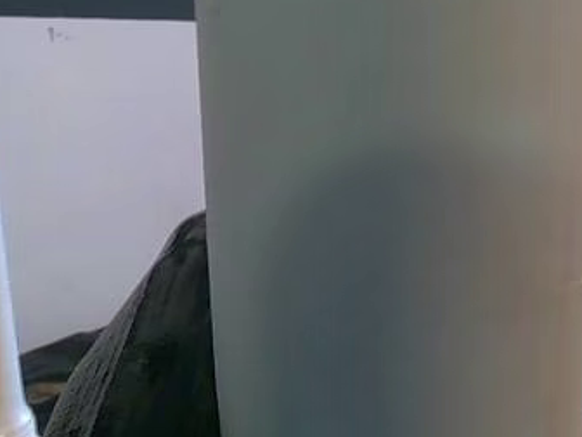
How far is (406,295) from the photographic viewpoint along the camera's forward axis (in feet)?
0.18

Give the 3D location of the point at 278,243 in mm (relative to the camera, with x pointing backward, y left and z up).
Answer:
(-56, 1, -2)

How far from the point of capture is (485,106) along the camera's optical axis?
0.05 metres

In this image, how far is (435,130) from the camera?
54mm

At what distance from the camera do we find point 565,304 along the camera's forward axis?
0.06 m

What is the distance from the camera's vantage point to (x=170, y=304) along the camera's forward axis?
7.0 cm

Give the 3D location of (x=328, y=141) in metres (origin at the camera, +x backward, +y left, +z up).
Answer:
(-0.055, -0.003, 0.006)

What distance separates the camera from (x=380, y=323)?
0.06 meters

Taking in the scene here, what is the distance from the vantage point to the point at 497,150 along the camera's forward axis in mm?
54

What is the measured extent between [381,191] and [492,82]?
0.01m

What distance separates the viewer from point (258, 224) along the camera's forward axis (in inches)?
2.25

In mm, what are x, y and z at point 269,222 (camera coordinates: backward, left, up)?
(-57, 2, 0)

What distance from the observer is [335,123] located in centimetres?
5.5
